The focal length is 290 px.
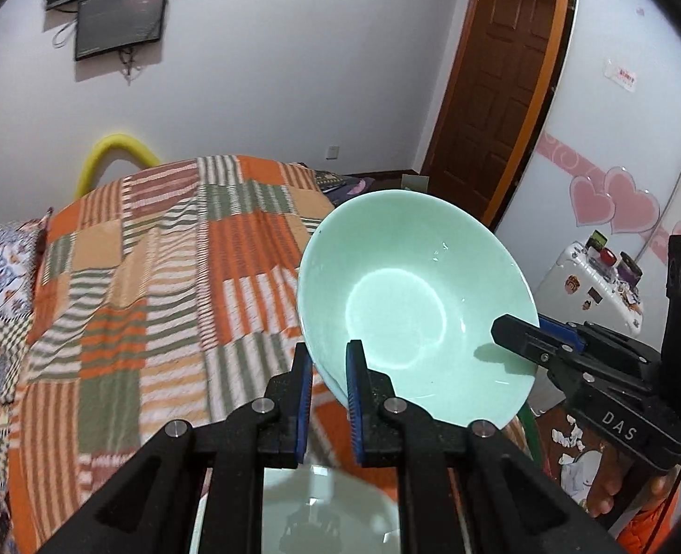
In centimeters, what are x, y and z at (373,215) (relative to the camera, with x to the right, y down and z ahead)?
(2.0, -3.7, 17.0)

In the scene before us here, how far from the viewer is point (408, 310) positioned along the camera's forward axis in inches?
7.18

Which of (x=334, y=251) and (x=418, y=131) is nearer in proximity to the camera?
(x=334, y=251)

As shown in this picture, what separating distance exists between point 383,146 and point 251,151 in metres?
1.011

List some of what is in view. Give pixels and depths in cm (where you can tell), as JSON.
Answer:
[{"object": "wooden door", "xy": [500, 82], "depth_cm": 136.1}, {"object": "pale green bowl", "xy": [418, 302], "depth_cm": 18.6}, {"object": "white suitcase", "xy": [588, 284]}]

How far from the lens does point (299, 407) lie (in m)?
0.079

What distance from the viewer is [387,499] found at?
7.33 inches

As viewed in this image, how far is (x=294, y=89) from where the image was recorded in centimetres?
127.4

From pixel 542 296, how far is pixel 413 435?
91.3 centimetres

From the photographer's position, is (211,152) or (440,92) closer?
(211,152)

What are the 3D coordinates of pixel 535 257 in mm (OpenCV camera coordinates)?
(891, -87, 1089)

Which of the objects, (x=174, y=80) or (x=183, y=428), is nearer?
(x=183, y=428)

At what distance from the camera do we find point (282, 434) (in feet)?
0.228

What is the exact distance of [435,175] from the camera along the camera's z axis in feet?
6.896

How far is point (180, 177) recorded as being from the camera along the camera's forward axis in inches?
22.45

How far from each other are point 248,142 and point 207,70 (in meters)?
0.474

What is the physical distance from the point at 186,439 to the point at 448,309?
0.173 metres

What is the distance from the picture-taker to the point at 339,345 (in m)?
0.149
